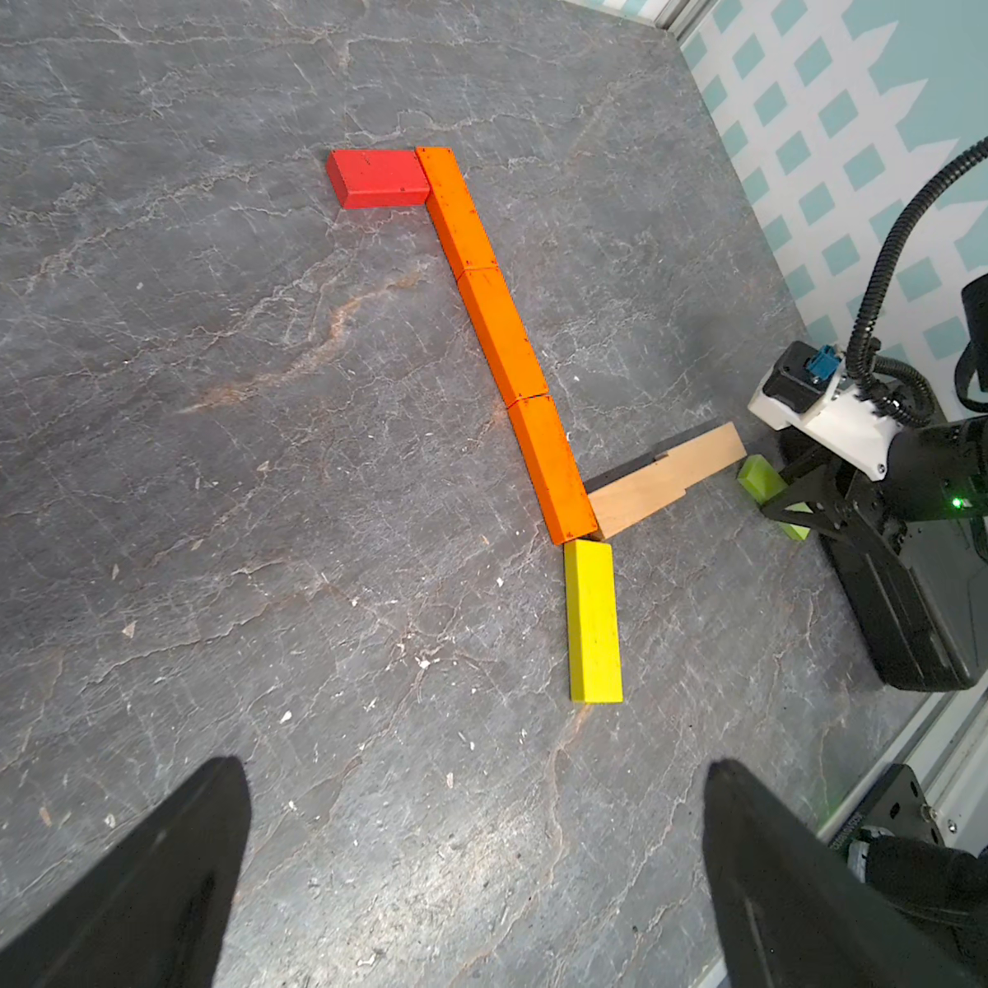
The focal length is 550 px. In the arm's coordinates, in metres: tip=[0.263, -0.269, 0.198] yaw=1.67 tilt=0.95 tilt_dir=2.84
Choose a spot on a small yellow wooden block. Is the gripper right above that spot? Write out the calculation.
Small yellow wooden block: pixel (587, 557)
Spot straight below the gripper: (276, 744)
Gap right in the image ≈ 0.172 m
Gap up in the image ≈ 0.095 m
Image right, in the arm's axes = (cos(yaw), sin(yaw)) = (cos(1.67), sin(1.67)) = (-0.099, 0.995)
Image up, in the arm's axes = (-sin(yaw), cos(yaw)) = (-0.995, -0.099)
Move = gap right * image right + gap up * image up = 0.172 * (-0.099, 0.995) + 0.095 * (-0.995, -0.099) = (-0.112, 0.162) m
Target = tip + move = (0.263, -0.269) + (-0.112, 0.162) = (0.151, -0.107) m
Distance to move = sqrt((-0.112)^2 + 0.162^2) = 0.197 m
Lined up (within 0.02 m)? 0.197 >= 0.02, so no
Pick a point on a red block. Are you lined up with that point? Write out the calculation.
Red block: pixel (373, 176)
Spot straight below the gripper: (276, 744)
Gap right in the image ≈ 0.020 m
Gap up in the image ≈ 0.308 m
Image right, in the arm's axes = (cos(yaw), sin(yaw)) = (cos(1.67), sin(1.67)) = (-0.099, 0.995)
Image up, in the arm's axes = (-sin(yaw), cos(yaw)) = (-0.995, -0.099)
Move = gap right * image right + gap up * image up = 0.020 * (-0.099, 0.995) + 0.308 * (-0.995, -0.099) = (-0.308, -0.011) m
Target = tip + move = (0.263, -0.269) + (-0.308, -0.011) = (-0.045, -0.280) m
Distance to move = sqrt((-0.308)^2 + (-0.011)^2) = 0.308 m
Lined up (within 0.02 m)? 0.308 >= 0.02, so no
